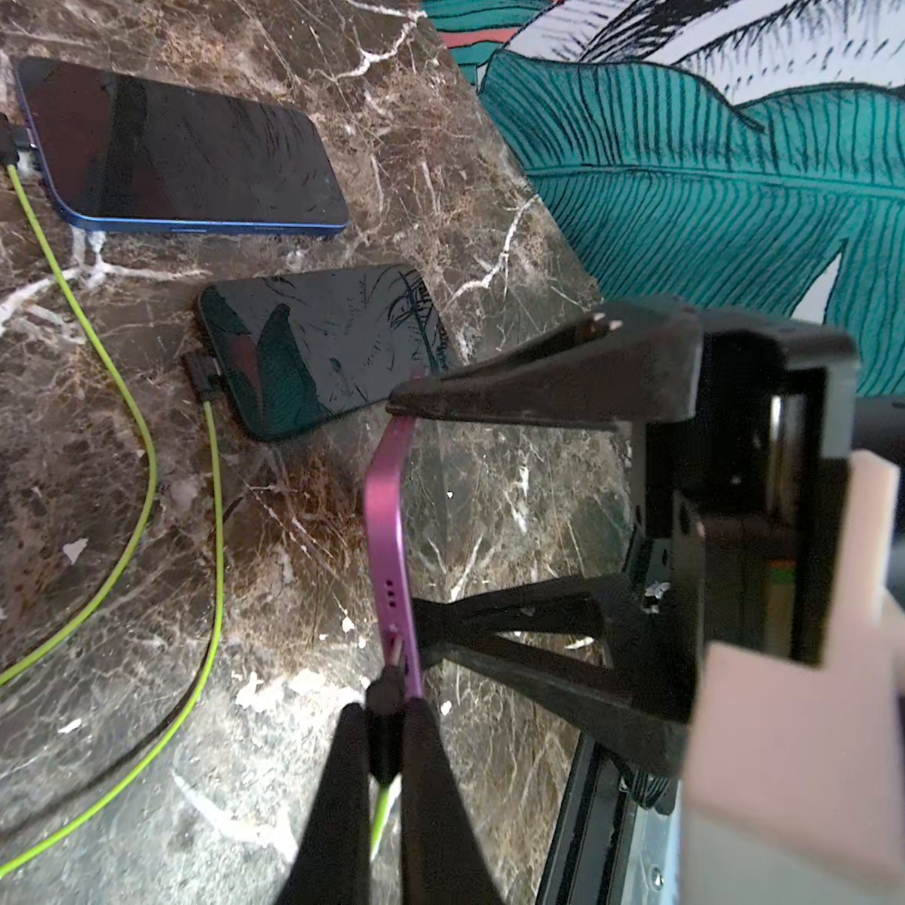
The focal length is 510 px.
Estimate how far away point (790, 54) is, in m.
0.392
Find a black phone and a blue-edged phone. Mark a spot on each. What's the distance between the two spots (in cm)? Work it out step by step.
Black phone: at (320, 337), depth ≈ 25.6 cm
Blue-edged phone: at (159, 158), depth ≈ 22.7 cm
Difference across the image ≈ 9.7 cm
Depth difference = 25.6 − 22.7 = 2.9 cm
Total distance = √(difference across the image² + depth difference²) = √(9.7² + 2.9²) = 10.1 cm
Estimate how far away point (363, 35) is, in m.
0.374
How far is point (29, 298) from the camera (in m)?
0.185
